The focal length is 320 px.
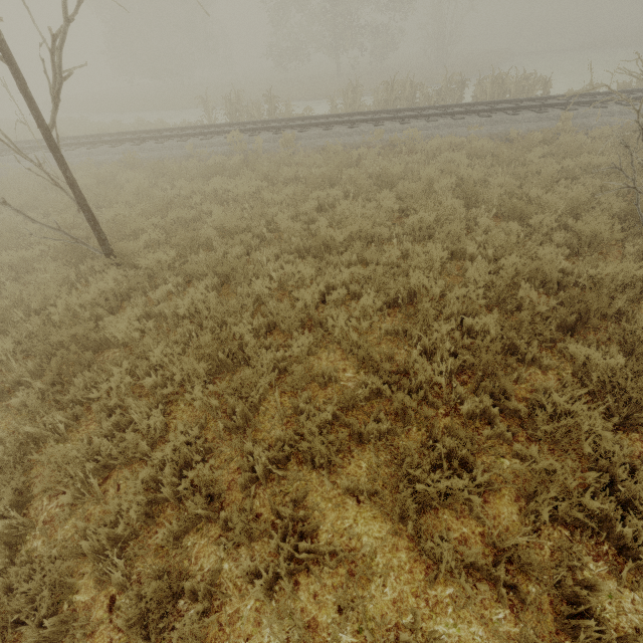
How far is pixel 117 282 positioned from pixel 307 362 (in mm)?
3702

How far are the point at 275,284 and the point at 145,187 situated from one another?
6520 mm

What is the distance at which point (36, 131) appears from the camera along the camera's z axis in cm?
1973

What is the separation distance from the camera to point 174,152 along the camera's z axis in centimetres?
1255

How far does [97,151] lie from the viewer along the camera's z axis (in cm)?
1321

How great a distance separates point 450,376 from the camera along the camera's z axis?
4.05 m

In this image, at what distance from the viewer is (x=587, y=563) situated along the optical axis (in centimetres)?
262

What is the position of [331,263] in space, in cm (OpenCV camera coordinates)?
(18, -107, 594)

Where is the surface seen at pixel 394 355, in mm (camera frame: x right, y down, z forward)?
(972, 449, 4289)

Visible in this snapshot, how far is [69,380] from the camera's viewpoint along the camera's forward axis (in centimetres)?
461

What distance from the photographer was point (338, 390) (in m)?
4.10

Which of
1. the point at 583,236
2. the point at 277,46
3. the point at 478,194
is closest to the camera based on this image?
the point at 583,236

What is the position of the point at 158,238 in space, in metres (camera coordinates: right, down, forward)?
(-3.54, -1.80, 6.97)

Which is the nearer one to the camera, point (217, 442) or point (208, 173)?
point (217, 442)

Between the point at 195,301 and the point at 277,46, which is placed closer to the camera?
the point at 195,301

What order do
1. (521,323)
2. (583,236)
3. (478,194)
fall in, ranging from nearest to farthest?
(521,323) < (583,236) < (478,194)

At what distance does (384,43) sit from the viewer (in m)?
28.8

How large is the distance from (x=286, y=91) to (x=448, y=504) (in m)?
31.9

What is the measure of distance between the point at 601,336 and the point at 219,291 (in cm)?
577

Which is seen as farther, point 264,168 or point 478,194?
point 264,168

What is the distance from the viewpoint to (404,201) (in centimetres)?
765

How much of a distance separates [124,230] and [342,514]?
23.8ft
